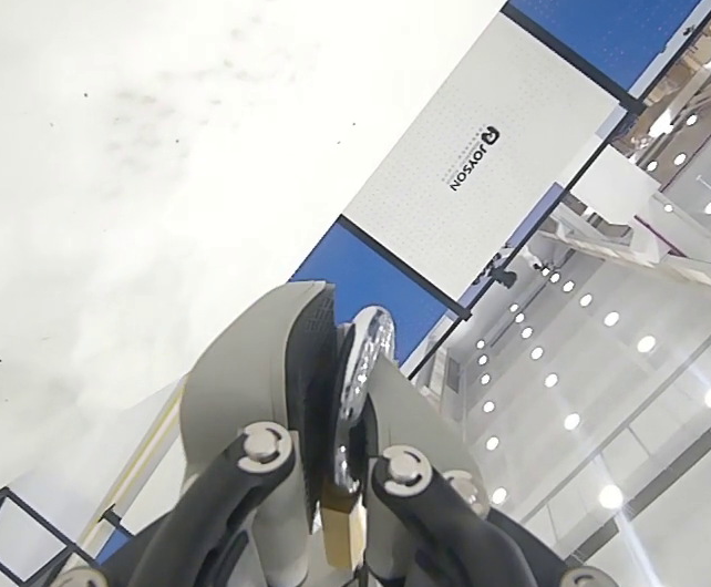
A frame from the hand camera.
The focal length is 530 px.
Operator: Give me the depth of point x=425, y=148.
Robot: 3.35 m
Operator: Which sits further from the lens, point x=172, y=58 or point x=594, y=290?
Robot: point x=594, y=290
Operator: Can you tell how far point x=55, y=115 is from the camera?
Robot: 0.16 m
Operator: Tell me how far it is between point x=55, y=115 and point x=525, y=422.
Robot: 7.40 m
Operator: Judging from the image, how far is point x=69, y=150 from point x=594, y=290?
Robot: 7.59 m
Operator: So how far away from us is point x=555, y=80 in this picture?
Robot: 3.13 m
